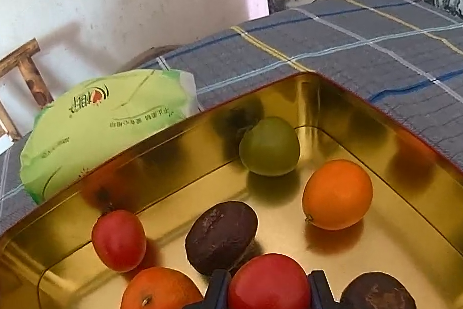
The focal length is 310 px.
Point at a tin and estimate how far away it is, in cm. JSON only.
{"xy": [440, 179], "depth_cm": 14.1}
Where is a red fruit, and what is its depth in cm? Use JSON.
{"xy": [268, 293], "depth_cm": 10.3}
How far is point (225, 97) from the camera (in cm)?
26.5
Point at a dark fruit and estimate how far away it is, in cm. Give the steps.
Pixel: (222, 237)
Edge pixels: (195, 269), (246, 204)
Size in the image = √((246 − 195)² + (269 − 204)²) = 83 px
True size ≈ 4.1 cm
Depth = focal length × true size / size in the image = 310 × 4.1 / 83 = 15.3 cm
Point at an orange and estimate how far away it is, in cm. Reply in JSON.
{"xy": [159, 302], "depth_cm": 12.1}
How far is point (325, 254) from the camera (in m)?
0.165
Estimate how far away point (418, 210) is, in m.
0.171
